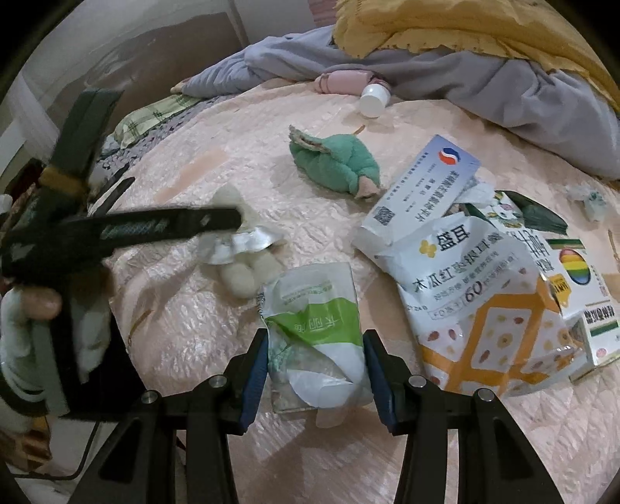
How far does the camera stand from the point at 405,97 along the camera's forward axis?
0.328 meters

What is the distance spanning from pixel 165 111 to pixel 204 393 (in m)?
1.378

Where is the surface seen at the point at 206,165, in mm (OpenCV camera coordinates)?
(-167, -174, 325)

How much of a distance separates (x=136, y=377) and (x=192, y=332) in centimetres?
7.9

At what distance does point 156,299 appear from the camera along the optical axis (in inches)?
7.53

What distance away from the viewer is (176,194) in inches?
11.64

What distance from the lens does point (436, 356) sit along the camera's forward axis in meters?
0.103

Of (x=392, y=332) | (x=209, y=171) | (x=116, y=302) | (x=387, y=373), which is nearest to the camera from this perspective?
(x=387, y=373)

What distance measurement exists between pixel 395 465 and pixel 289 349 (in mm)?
82

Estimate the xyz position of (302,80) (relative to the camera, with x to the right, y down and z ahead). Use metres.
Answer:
(-0.026, -0.523, 0.489)

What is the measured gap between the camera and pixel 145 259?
0.227 metres

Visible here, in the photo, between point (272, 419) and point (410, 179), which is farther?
point (410, 179)

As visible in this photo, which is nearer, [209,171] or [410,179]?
[410,179]

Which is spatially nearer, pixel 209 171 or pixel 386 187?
pixel 386 187

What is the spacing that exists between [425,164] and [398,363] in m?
0.150

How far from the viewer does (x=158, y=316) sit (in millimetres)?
180

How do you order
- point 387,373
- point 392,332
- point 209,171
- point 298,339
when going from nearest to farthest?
1. point 387,373
2. point 298,339
3. point 392,332
4. point 209,171

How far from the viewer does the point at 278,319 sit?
0.114m

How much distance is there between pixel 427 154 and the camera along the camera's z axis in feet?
0.517

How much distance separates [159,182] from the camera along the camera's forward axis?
36.3 centimetres

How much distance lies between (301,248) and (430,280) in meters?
0.104

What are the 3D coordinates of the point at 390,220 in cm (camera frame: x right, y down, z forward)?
(5.6, -3.9, 16.0)

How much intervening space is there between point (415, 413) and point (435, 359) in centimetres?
4.9
